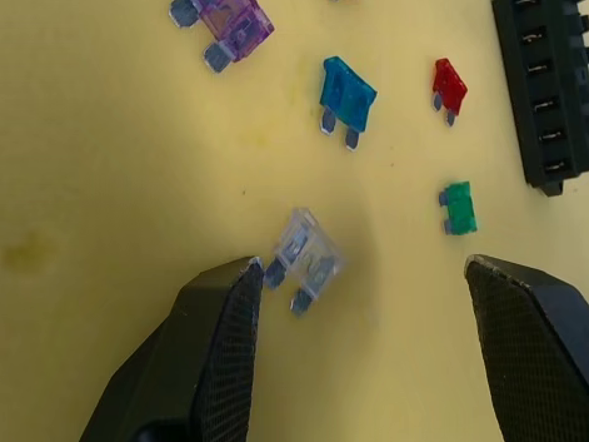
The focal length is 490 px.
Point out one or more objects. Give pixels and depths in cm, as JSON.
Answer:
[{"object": "grey fuse", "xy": [304, 261], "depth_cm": 11.2}]

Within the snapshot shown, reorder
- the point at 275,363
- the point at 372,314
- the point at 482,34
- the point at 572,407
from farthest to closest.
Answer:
the point at 482,34 → the point at 372,314 → the point at 275,363 → the point at 572,407

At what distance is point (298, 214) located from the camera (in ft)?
0.371

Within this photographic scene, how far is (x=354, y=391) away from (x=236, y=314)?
0.056m

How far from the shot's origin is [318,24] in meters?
0.128

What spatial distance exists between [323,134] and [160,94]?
0.045 metres

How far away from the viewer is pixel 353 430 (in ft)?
0.378

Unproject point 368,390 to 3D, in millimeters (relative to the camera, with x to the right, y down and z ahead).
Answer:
(18, 42, 121)

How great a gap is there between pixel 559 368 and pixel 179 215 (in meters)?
0.066

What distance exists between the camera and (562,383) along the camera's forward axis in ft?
0.198

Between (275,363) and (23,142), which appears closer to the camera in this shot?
(23,142)

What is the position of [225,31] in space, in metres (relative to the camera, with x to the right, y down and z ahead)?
(-0.014, -0.039, 0.102)

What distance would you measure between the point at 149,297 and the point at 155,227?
0.012 meters

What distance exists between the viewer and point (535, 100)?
0.226 meters

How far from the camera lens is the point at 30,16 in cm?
7.8

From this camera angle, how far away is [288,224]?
0.110 m

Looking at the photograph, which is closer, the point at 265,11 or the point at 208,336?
the point at 208,336

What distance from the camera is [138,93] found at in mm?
89
